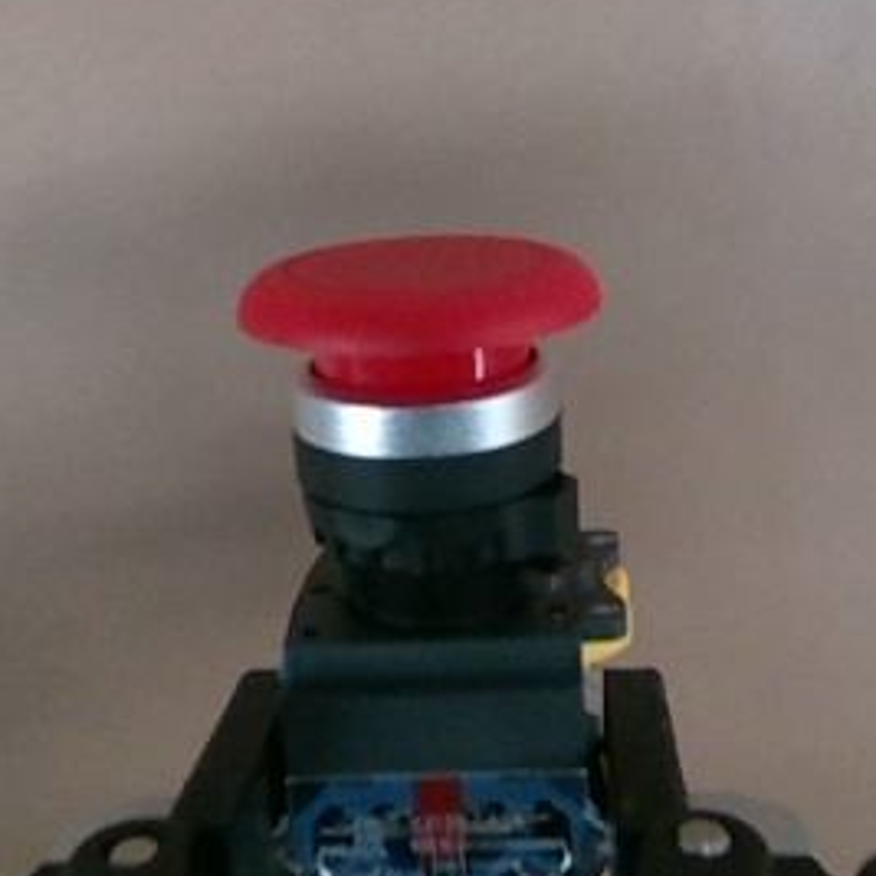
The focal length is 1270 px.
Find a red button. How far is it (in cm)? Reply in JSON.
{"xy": [405, 319], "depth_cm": 13.2}
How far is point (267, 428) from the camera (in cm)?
34.7
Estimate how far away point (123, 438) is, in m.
0.352
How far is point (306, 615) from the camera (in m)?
0.145
